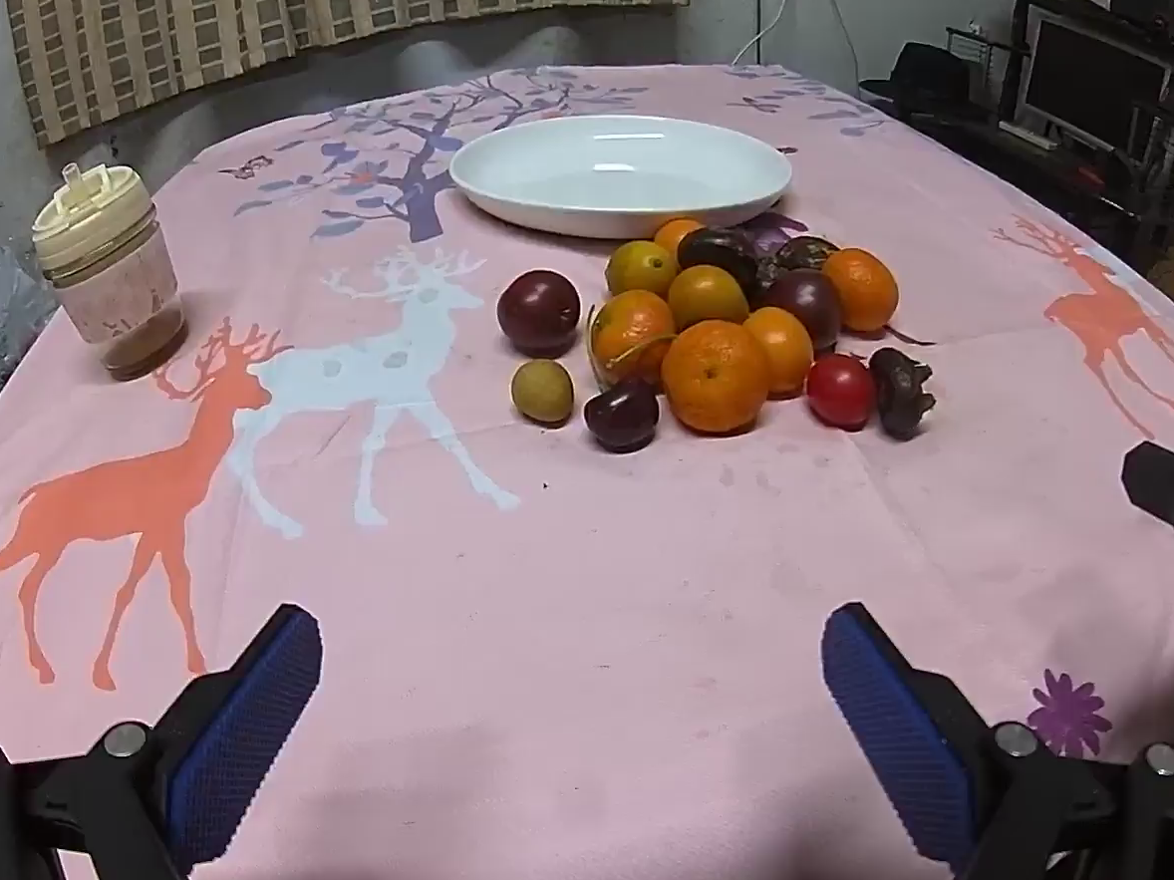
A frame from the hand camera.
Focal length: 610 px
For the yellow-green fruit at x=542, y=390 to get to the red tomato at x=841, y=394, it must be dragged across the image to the right.
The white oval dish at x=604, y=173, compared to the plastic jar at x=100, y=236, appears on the right side in the image.
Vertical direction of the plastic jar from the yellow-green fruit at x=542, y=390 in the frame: up
